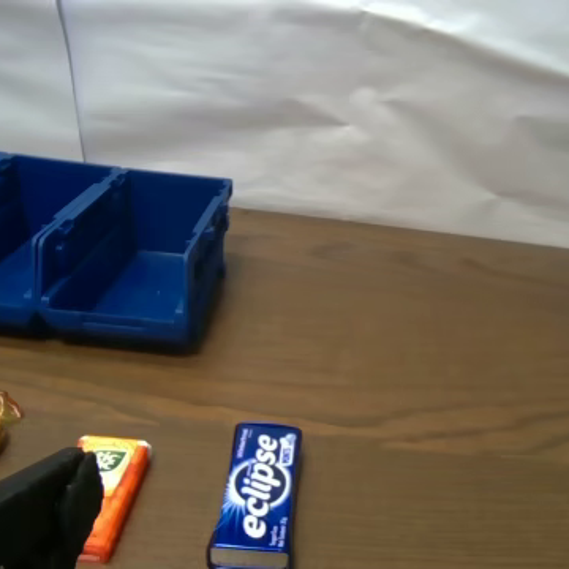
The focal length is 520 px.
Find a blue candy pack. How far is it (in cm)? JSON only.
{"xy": [252, 536], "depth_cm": 23.4}
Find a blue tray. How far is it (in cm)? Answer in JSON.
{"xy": [18, 242], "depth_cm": 46.2}
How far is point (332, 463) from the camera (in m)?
0.310
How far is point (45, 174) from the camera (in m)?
0.453
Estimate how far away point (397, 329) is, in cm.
44.2
